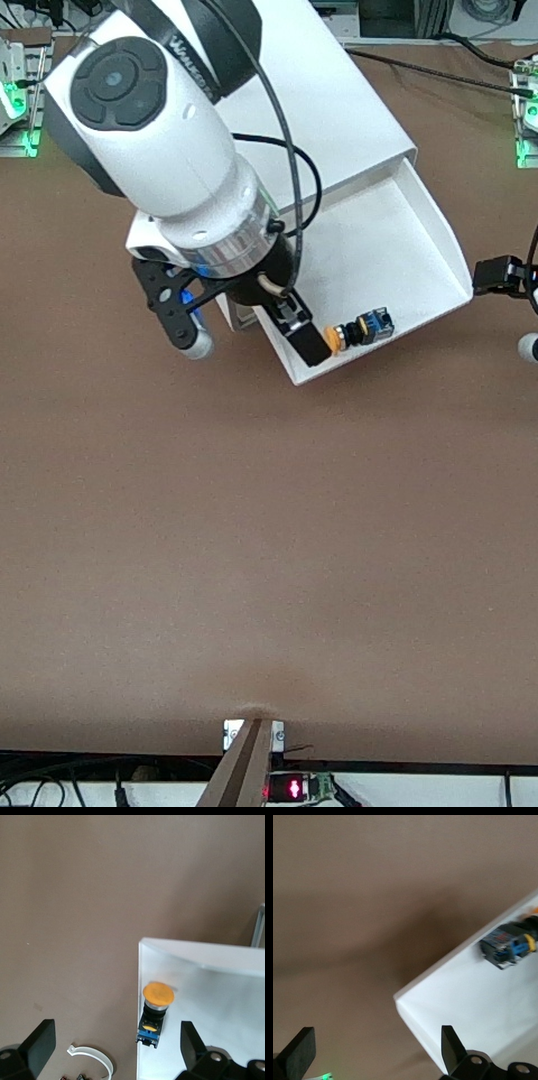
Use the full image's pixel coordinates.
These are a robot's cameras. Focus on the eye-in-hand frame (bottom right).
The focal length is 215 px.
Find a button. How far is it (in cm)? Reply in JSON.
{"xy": [521, 936], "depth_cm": 25.2}
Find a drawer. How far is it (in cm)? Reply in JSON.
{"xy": [474, 998], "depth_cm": 28.2}
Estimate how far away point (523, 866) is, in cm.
45.5
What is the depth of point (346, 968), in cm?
45.1
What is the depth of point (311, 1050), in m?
0.144
